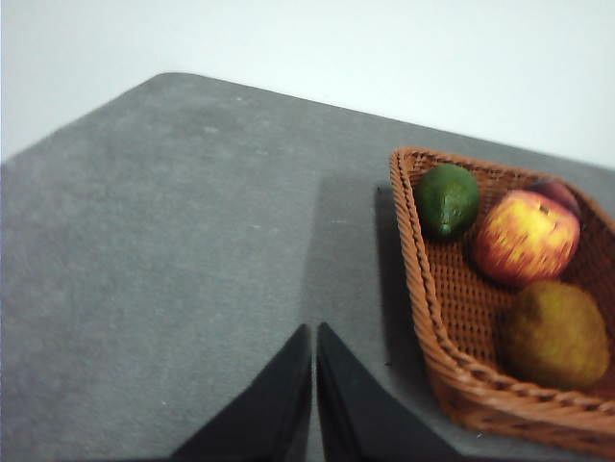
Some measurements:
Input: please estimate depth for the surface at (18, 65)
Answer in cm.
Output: 70.4cm
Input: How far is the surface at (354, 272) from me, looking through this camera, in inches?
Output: 13.6in
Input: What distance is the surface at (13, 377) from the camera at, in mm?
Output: 216mm
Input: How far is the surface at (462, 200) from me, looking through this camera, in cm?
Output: 36.6cm
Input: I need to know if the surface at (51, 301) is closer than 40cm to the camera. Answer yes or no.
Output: yes
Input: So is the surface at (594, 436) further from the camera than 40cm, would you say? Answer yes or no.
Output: no
